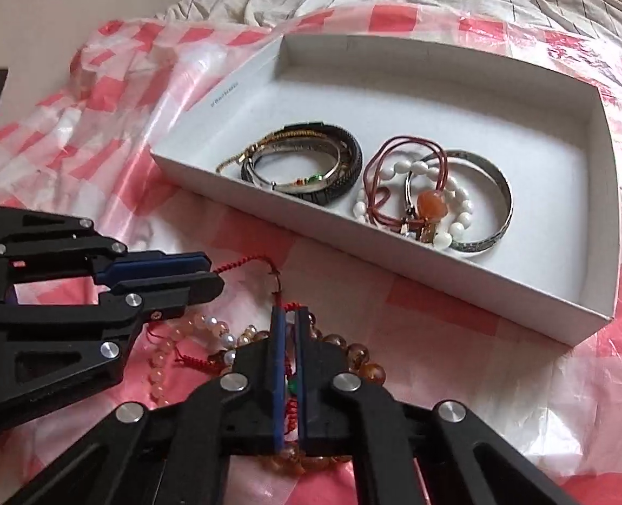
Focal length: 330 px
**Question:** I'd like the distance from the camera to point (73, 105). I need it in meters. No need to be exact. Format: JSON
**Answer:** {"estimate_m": 0.38}

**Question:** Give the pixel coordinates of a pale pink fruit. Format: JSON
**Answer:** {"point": null}

